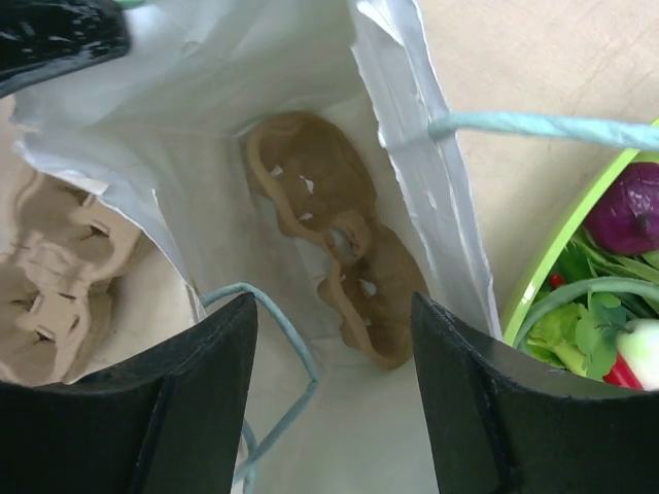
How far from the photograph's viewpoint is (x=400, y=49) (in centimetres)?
11.1

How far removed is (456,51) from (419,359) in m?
0.32

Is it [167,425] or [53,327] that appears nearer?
[167,425]

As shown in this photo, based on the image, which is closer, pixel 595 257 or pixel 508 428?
pixel 508 428

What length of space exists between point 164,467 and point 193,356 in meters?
0.02

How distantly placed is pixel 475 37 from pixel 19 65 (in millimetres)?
361

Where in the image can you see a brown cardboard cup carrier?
(340, 232)

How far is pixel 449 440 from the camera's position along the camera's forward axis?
9.7cm

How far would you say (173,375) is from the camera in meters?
0.07

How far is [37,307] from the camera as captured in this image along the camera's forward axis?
356mm

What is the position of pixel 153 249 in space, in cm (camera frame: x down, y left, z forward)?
(-0.4, 17.4, 38.3)

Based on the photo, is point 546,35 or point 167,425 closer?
point 167,425

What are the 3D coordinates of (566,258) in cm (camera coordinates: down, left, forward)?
(0.4, -17.8, 31.2)

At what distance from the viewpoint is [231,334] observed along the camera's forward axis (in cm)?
10.9

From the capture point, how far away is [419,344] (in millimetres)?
131

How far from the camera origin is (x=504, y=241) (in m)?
0.37

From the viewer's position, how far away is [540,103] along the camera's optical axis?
14.17 inches

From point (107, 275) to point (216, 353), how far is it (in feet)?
0.87
